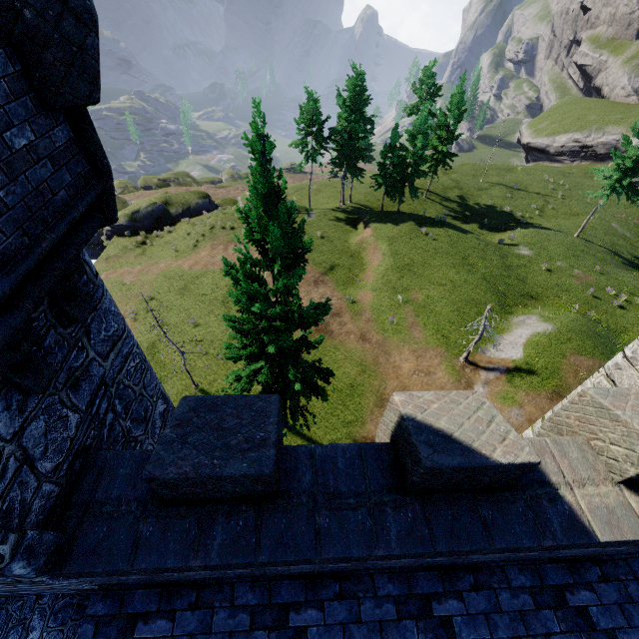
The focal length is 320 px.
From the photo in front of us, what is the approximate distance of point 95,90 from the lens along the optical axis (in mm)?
3193

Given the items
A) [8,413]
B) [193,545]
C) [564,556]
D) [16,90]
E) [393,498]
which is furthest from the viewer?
[564,556]

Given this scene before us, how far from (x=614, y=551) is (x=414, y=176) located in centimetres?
3502

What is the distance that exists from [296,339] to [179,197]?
3321 centimetres

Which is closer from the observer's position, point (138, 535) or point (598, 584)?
point (138, 535)

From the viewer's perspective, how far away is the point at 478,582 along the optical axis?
4.95m

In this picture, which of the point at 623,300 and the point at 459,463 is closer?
the point at 459,463

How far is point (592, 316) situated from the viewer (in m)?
24.6

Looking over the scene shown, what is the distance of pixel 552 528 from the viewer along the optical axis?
3996 millimetres

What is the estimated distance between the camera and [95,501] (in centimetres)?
394

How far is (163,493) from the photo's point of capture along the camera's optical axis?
365cm

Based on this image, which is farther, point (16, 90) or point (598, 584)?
point (598, 584)

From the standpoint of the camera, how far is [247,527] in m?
3.84

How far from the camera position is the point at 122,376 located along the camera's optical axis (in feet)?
17.2

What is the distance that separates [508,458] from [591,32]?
99710mm

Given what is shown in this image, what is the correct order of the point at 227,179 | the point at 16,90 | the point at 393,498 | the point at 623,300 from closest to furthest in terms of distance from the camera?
the point at 16,90, the point at 393,498, the point at 623,300, the point at 227,179

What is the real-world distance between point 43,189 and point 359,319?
22.3 meters

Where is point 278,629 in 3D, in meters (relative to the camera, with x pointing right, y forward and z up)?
(-0.58, 4.48, -4.35)

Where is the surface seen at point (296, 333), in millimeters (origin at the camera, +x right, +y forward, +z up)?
(-1717, 23375, -1059)

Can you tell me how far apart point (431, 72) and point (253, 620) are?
46.2m

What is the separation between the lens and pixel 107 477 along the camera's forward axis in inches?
163

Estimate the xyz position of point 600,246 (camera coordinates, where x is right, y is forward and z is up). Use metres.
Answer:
(30.76, 34.97, 8.03)

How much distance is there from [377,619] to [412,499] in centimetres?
205
